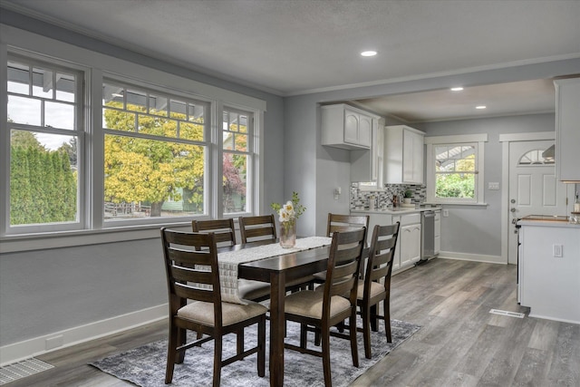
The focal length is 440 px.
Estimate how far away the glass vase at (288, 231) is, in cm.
334.2
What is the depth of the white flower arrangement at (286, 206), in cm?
328.9
